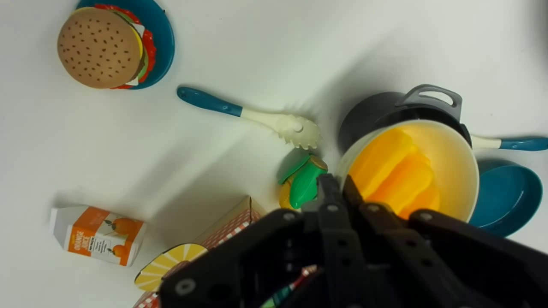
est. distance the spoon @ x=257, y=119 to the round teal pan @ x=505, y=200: 36.4 cm
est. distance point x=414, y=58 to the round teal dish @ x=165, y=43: 26.9 cm
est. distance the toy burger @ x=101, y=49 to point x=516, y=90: 45.0 cm
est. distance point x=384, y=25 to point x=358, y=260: 31.3 cm
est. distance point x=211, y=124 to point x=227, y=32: 10.3 cm
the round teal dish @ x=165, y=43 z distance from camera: 31.8 cm
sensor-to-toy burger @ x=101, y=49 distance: 26.5 cm
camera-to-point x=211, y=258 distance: 9.8 cm
